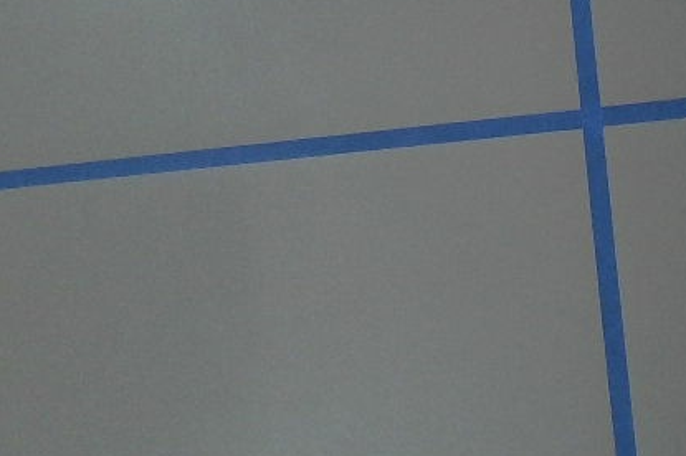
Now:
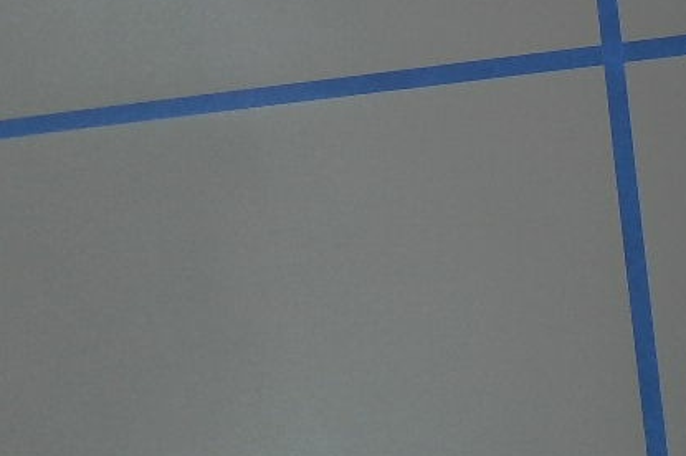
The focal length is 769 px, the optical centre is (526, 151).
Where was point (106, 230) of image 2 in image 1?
[98, 282]
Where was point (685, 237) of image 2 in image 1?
[661, 302]
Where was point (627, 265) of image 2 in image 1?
[603, 329]
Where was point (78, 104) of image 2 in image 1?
[74, 159]
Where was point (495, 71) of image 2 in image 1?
[475, 134]
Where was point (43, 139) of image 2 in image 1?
[40, 192]
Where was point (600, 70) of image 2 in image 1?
[579, 133]
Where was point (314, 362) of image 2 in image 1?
[295, 418]
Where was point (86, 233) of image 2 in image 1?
[79, 285]
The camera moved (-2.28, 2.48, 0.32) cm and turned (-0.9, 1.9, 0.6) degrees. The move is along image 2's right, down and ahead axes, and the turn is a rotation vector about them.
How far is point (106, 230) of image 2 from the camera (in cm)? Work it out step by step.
In image 1: (98, 282)
Lens distortion: small
Without the rotation = (98, 282) rotated by (0.9, -1.9, -0.6) degrees = (67, 277)
Shift in y = 277 - 230 = 47 px
Pixels from centre = 277 - 151 = 126 px
Depth = (focal length * move down - pixels from centre * move ahead) / shift = (769 * 2.48 - 126 * 0.32) / 47 = (1907.12 - 40.32) / 47 = 1866.8 / 47 = 39.7 cm
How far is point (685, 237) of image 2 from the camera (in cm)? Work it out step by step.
In image 1: (661, 302)
Lens distortion: small
Without the rotation = (661, 302) rotated by (0.9, -1.9, -0.6) degrees = (636, 287)
Shift in y = 287 - 237 = 50 px
Pixels from centre = 287 - 151 = 136 px
Depth = (focal length * move down - pixels from centre * move ahead) / shift = (769 * 2.48 - 136 * 0.32) / 50 = (1907.12 - 43.52) / 50 = 1863.6 / 50 = 37.3 cm
